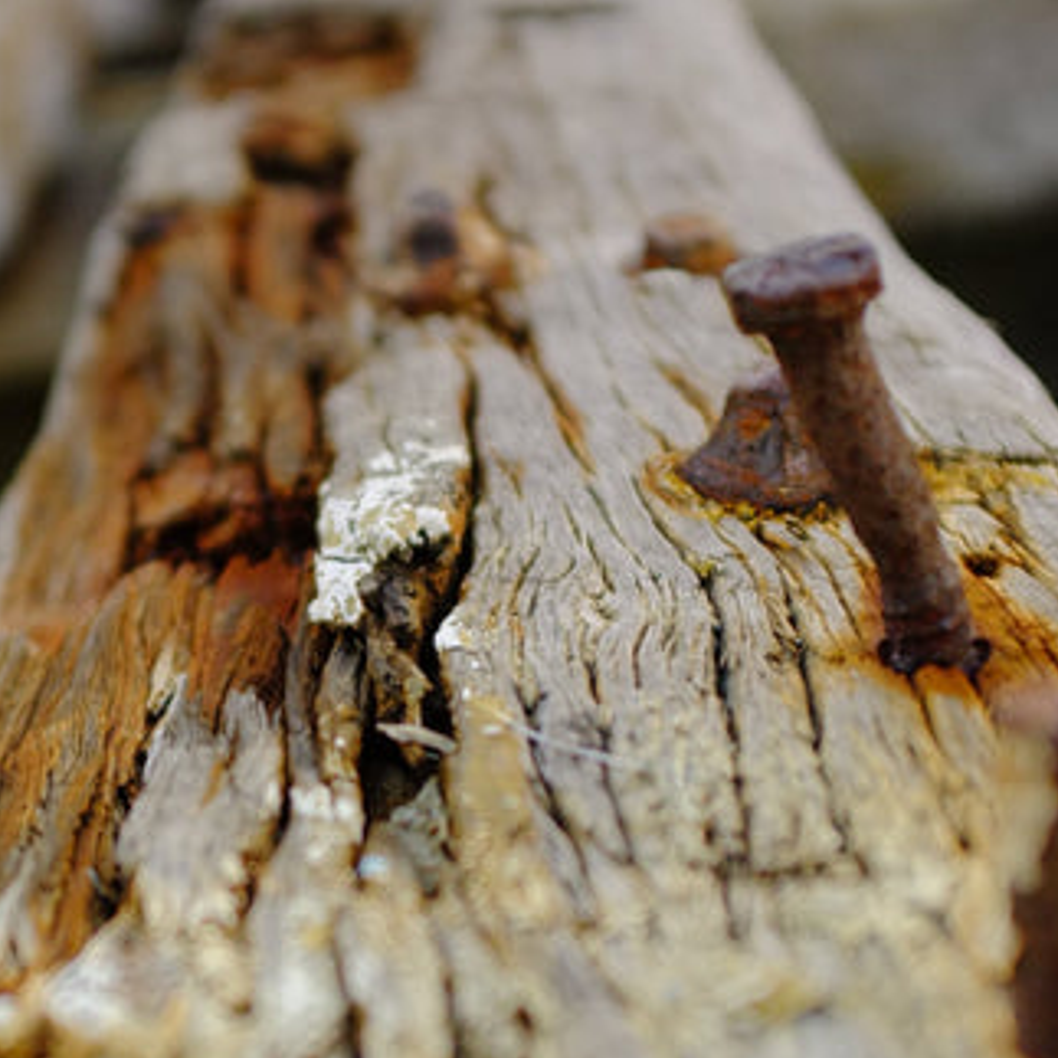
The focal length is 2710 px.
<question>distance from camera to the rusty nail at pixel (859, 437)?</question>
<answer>Estimated at 244 mm.</answer>
